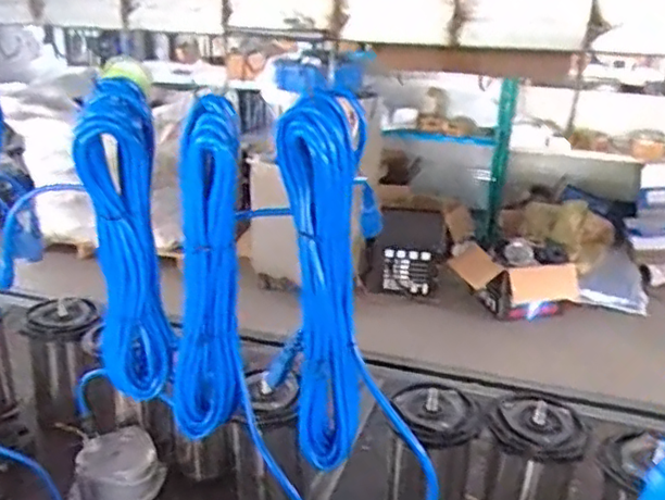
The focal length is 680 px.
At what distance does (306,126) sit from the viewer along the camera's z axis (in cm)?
58.9

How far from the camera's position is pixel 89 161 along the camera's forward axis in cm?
70.1

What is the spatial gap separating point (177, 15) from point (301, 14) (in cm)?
13.8

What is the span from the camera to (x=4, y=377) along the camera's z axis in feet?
4.254

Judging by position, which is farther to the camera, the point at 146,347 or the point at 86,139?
the point at 146,347

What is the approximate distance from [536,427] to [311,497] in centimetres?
37.4

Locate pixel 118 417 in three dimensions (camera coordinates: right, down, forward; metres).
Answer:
(-0.365, 0.287, 1.166)

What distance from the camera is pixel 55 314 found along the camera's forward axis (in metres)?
1.243

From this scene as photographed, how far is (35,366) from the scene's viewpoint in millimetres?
1291

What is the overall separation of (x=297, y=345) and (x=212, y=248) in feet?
0.450

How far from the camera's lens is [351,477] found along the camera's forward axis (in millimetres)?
1146

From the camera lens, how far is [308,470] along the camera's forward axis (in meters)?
1.081

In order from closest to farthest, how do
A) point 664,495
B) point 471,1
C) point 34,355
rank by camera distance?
1. point 664,495
2. point 471,1
3. point 34,355

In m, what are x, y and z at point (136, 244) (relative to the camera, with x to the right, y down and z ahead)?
(-0.236, -0.007, 0.822)

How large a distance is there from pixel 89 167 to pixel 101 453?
1.841 ft

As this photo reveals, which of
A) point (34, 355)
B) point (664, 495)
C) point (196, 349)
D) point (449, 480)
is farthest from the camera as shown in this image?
point (34, 355)

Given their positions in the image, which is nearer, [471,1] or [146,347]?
[471,1]

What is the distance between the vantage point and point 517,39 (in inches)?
23.84

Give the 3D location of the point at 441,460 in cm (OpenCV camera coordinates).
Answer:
(15.8, 30.5, 98.9)

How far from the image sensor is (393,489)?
1013mm

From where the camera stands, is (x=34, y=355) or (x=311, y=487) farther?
(x=34, y=355)

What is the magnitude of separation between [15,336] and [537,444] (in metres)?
0.906

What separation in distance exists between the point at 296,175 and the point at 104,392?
0.709 meters
